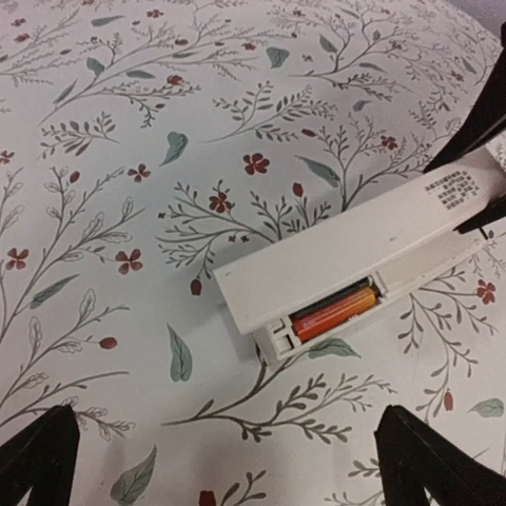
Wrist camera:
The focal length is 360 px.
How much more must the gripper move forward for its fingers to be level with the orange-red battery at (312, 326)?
0.056 meters along the approach axis.
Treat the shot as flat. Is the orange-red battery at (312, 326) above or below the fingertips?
The orange-red battery at (312, 326) appears above the fingertips in the shot.
